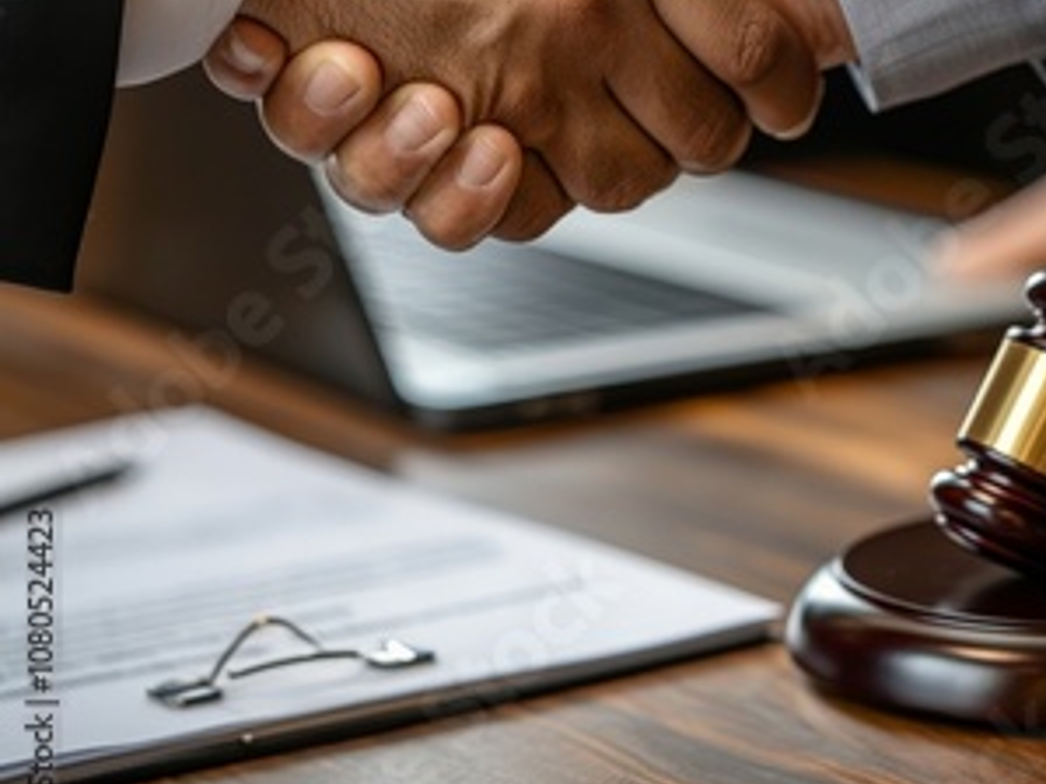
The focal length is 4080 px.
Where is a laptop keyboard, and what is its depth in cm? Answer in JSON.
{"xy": [516, 292], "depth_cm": 123.4}
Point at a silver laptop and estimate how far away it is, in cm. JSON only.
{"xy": [498, 295], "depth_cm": 122.8}
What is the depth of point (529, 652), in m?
0.913
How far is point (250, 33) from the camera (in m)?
1.047
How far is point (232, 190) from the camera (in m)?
1.174
